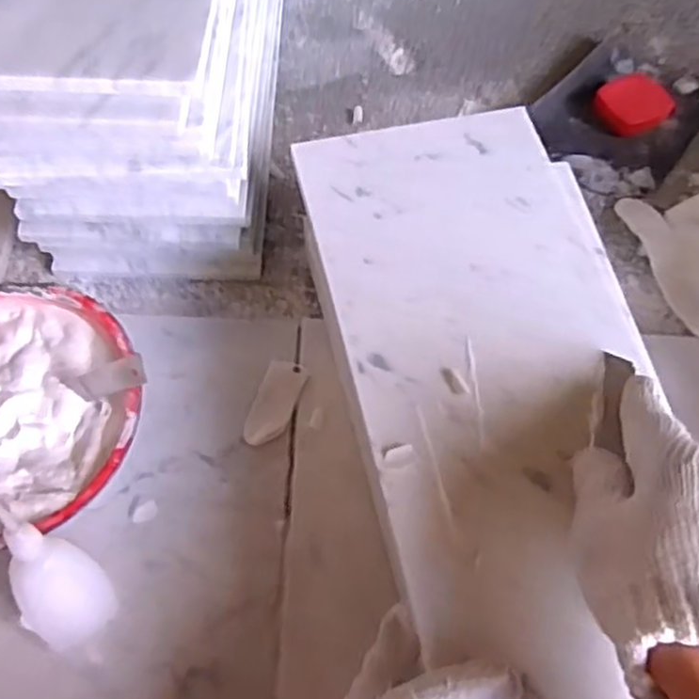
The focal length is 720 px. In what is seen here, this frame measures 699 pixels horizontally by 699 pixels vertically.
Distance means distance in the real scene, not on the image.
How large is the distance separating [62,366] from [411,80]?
38.6 centimetres

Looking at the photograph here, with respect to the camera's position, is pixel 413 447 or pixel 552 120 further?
pixel 552 120

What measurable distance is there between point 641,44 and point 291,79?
307mm

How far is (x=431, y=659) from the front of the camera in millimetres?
326

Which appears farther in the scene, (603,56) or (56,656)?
(603,56)

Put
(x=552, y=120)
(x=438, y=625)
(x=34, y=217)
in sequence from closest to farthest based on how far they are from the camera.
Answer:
(x=438, y=625), (x=34, y=217), (x=552, y=120)

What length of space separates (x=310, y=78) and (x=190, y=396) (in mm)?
318

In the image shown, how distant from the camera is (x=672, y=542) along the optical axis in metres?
0.280

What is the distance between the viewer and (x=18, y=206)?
45.4cm

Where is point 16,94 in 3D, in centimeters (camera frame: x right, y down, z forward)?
(-18.0, -13.7, 37.1)

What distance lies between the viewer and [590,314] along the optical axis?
1.332ft

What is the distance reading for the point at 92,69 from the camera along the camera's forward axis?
37.5 centimetres

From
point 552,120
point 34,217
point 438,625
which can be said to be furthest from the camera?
point 552,120

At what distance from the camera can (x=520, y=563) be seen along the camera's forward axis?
342mm

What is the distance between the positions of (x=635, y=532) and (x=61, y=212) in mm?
379

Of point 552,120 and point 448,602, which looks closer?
point 448,602

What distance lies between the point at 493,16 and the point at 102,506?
1.766ft

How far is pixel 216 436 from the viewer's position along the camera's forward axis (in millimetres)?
450

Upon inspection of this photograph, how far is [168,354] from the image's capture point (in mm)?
467

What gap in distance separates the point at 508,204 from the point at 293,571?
0.819 feet

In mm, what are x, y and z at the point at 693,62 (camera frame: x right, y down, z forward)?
(288, -243, 646)

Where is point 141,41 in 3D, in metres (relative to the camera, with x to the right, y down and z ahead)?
(-0.114, -0.167, 0.382)

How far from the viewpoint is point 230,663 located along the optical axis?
15.31 inches
